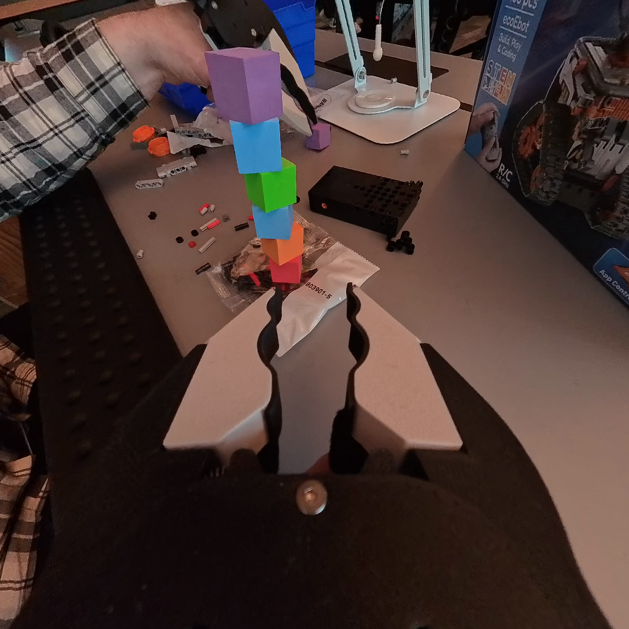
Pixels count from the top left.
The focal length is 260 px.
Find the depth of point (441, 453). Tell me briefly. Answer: About 6.1 cm from the camera.
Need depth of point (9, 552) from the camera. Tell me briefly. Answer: Roughly 24.1 cm.
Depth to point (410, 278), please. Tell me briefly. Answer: Roughly 24.0 cm from the viewpoint.
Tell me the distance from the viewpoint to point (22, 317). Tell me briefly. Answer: About 37.7 cm.
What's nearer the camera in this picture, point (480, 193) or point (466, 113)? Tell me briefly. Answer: Closer: point (480, 193)
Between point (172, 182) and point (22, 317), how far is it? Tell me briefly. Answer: Looks like 28.9 cm.
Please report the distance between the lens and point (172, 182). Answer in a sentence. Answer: The depth is 37.8 cm.
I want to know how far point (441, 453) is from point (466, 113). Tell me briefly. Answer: ~50.2 cm
